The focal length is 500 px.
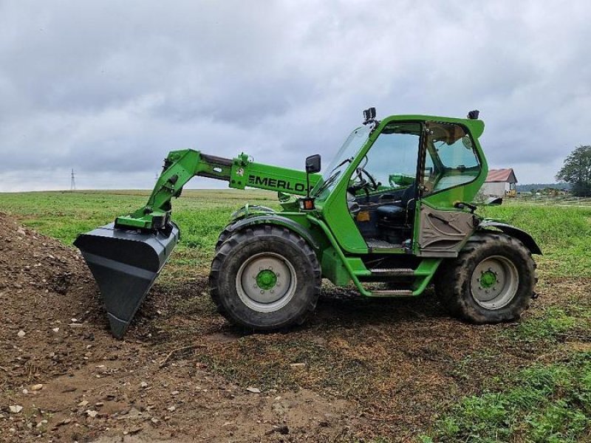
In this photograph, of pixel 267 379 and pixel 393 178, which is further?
pixel 393 178

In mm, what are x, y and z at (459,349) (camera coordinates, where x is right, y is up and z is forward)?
(1668, -1301, 5066)

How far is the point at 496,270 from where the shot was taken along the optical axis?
622 centimetres

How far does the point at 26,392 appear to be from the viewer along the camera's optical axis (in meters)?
3.87

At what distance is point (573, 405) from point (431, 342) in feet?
5.46

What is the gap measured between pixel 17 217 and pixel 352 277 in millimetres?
17952

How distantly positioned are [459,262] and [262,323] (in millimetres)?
2468

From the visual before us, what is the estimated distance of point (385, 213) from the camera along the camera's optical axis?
6207 mm

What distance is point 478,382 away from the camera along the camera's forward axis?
4266 millimetres

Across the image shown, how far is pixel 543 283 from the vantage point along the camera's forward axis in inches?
323

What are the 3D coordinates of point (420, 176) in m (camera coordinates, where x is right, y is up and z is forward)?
(1.50, 0.54, 5.98)

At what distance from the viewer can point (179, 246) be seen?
11.3 meters

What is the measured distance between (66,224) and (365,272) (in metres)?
14.1

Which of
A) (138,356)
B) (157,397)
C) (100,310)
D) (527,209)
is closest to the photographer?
(157,397)

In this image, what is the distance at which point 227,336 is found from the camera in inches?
215

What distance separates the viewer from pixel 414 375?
4438 mm

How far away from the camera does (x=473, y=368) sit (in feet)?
14.9

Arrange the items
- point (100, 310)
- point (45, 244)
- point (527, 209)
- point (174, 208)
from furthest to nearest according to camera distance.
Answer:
point (174, 208)
point (527, 209)
point (45, 244)
point (100, 310)

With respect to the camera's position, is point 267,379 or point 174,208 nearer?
point 267,379

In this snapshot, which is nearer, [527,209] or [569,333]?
[569,333]

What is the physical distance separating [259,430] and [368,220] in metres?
3.35

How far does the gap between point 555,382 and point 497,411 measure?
30.2 inches

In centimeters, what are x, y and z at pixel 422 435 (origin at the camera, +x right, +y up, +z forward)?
(88, -147, 344)
